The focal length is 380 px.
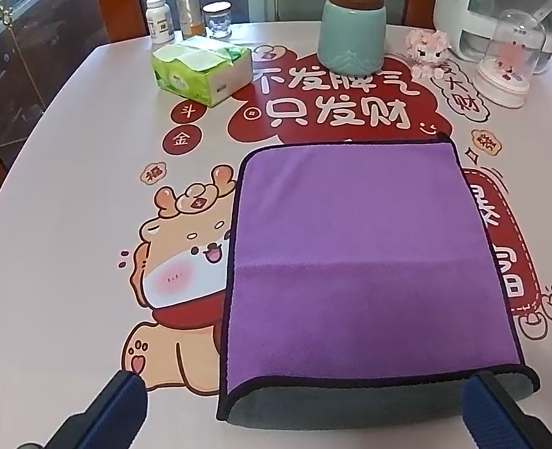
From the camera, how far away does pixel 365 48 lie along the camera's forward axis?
54.7cm

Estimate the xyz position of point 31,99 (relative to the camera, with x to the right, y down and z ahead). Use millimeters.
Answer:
(-833, -448, 1040)

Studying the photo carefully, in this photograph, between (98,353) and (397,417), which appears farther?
(98,353)

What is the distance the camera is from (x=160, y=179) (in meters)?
0.47

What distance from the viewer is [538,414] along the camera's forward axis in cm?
26.6

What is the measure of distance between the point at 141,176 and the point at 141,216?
0.07m

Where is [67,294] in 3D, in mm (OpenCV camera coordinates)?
(-236, 72, 373)

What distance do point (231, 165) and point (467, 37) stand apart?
1.731 ft

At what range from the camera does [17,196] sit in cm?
47.5

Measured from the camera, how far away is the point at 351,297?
0.35 m

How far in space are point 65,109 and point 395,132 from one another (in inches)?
22.45

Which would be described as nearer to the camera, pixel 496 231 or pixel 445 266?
pixel 445 266

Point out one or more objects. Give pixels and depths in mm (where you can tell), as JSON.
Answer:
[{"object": "purple towel", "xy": [358, 256], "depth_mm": 377}, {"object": "table", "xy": [58, 232], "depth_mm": 427}, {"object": "glass dome", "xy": [511, 60]}, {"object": "green tissue box", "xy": [202, 70], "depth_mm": 507}, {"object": "teal canister", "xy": [355, 30], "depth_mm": 523}, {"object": "pink figurine", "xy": [428, 48], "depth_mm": 556}]

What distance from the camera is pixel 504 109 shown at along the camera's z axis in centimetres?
55.0

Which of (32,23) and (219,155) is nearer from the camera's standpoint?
(219,155)

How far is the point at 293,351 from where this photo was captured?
0.32 meters

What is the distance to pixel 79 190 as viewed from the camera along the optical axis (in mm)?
467

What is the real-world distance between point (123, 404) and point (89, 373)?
0.28m
